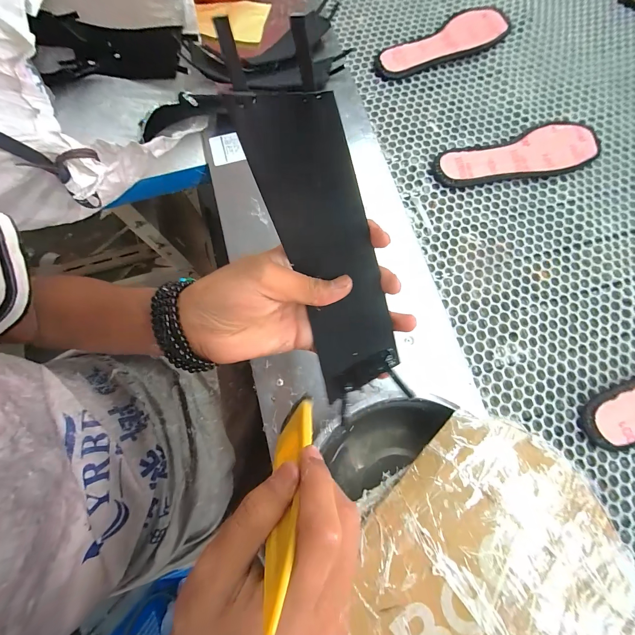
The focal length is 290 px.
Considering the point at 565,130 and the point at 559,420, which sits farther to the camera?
the point at 565,130

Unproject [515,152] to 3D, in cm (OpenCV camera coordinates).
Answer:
(29.5, -24.6, 42.8)

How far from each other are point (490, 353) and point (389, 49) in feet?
1.730

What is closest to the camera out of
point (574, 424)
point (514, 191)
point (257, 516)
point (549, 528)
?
point (257, 516)

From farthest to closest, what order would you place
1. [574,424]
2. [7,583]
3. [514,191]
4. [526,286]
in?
[514,191]
[526,286]
[574,424]
[7,583]

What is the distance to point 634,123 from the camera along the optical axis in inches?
18.07

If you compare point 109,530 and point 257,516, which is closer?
point 257,516

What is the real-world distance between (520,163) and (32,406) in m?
0.635

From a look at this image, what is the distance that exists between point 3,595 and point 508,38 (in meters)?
0.891

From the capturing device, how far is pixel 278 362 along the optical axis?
33.5 centimetres

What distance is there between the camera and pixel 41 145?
0.270 m

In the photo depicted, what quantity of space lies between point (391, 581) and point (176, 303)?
26.5 cm

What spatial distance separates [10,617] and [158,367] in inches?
10.70

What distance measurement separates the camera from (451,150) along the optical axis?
43.5cm

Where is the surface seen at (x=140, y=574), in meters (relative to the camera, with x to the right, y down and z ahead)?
(-0.216, 0.314, 0.351)

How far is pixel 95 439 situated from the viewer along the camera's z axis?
0.292 m

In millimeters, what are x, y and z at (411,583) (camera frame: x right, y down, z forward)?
(73, 205, 222)

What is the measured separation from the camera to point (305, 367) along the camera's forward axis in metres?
0.335

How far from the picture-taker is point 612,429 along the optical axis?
0.331 metres

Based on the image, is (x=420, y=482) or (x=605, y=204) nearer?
(x=420, y=482)

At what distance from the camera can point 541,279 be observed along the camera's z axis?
38.9 cm

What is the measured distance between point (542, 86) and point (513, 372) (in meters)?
0.486

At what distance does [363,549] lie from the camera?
22.7cm
